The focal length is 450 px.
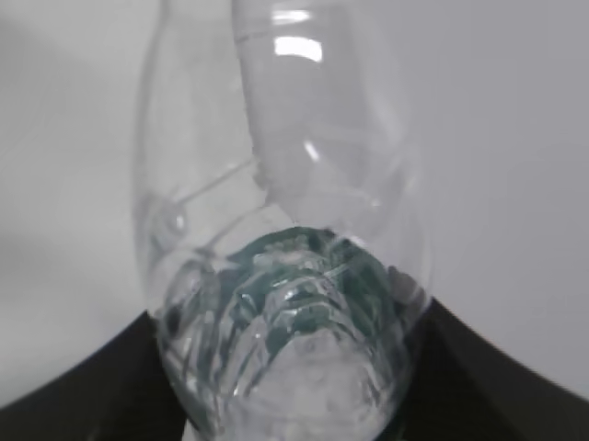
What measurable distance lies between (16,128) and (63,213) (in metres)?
0.050

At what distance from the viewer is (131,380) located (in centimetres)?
7.3

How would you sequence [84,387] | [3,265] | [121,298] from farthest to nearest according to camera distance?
[121,298], [3,265], [84,387]

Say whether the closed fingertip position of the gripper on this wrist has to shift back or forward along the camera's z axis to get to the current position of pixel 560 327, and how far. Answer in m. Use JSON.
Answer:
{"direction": "forward", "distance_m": 0.170}

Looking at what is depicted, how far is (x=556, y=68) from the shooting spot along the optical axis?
292 mm

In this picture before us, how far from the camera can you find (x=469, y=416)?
2.61 inches

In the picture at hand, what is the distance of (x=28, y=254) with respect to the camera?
0.735 feet

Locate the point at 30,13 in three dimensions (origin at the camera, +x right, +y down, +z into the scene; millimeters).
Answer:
(-155, -111, 265)

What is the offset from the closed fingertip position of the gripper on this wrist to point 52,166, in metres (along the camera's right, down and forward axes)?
(-0.133, -0.046, 0.129)

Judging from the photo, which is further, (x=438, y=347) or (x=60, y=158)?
(x=60, y=158)

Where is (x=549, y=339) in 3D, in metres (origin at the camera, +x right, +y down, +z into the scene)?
(0.163, 0.087, 0.293)

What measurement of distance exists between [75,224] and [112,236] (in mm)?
24

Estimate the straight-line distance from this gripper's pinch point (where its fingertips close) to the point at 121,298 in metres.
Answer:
0.175

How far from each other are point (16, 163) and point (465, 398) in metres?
0.240

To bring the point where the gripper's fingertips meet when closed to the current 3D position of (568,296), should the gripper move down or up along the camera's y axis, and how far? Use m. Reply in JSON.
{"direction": "down", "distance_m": 0.034}

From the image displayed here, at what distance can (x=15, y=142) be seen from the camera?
0.770 feet

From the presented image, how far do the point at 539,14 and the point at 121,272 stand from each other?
1.007 ft

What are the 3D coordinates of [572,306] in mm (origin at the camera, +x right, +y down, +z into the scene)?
(175, 65, 289)

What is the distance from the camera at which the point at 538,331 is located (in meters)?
0.295

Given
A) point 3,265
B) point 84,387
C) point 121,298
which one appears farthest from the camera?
point 121,298

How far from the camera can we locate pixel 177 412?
0.095 metres

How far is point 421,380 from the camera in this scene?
3.51 inches

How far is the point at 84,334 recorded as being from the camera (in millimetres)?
237

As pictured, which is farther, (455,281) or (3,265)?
(455,281)
